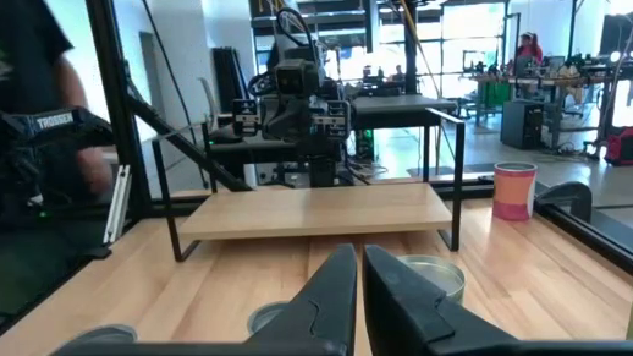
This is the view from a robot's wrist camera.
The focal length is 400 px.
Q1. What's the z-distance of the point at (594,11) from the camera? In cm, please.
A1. around 426.5 centimeters

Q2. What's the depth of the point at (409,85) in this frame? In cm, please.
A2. around 160.3 centimeters

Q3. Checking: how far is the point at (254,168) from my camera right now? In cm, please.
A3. around 119.4 centimeters

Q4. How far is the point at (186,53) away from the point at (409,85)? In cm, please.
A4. around 366.6 centimeters

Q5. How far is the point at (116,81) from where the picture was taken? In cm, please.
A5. around 70.1 centimeters

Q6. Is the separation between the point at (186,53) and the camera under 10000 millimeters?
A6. yes

